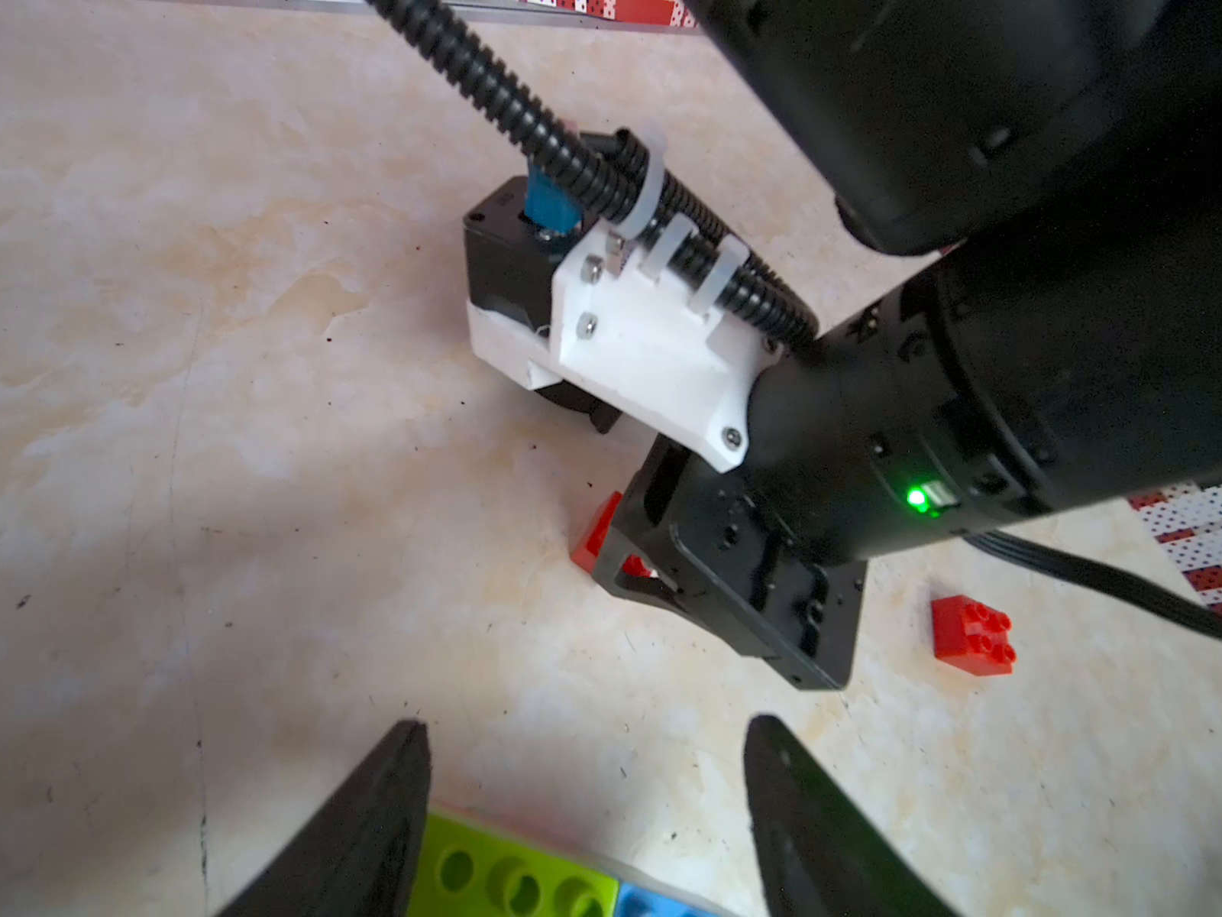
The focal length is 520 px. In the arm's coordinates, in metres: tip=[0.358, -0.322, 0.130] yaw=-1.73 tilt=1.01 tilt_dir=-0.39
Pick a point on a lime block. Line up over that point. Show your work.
Lime block: at (517, 873)
Spot straight below the gripper: (477, 750)
Error right in the image ≈ -0.002 m
Error up in the image ≈ -0.024 m
Image right, in the arm's axes = (cos(yaw), sin(yaw)) = (cos(-1.73), sin(-1.73)) = (-0.159, -0.987)
Image up, in the arm's axes = (-sin(yaw), cos(yaw)) = (0.987, -0.159)
Move = error right * image right + error up * image up = -0.002 * (-0.159, -0.987) + (-0.024) * (0.987, -0.159) = (-0.023, 0.006) m
Target = tip + move = (0.358, -0.322) + (-0.023, 0.006) = (0.335, -0.316) m
Length of the move = sqrt((-0.023)^2 + 0.006^2) = 0.024 m
Already lined up (within 0.02 m)? 0.024 >= 0.02, so no
